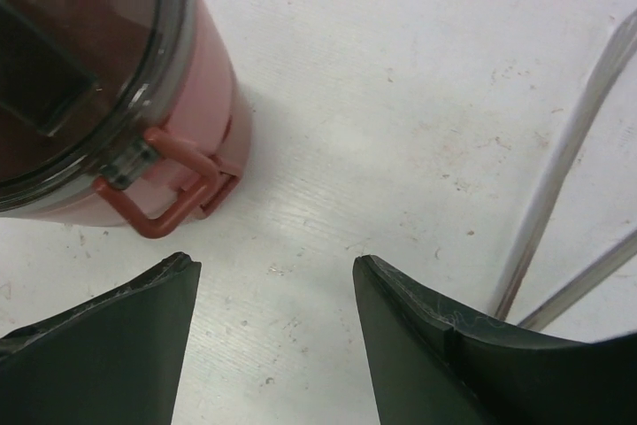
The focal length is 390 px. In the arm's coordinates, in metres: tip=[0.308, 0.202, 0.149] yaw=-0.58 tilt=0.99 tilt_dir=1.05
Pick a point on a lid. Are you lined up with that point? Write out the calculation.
Lid: pixel (25, 65)
Spot straight below the gripper: (294, 257)
Offset right in the image: about -0.068 m
Offset up in the image: about 0.056 m
Image right, in the arm's axes = (cos(yaw), sin(yaw)) = (cos(-0.58), sin(-0.58)) = (0.836, -0.548)
Image up, in the arm's axes = (-sin(yaw), cos(yaw)) = (0.548, 0.836)
Move = offset right * image right + offset up * image up = -0.068 * (0.836, -0.548) + 0.056 * (0.548, 0.836) = (-0.026, 0.084) m
Goal = tip + move = (0.308, 0.202) + (-0.026, 0.084) = (0.282, 0.286) m
Length of the move = sqrt((-0.026)^2 + 0.084^2) = 0.088 m
Lined up (within 0.02 m)? 0.088 >= 0.02, so no
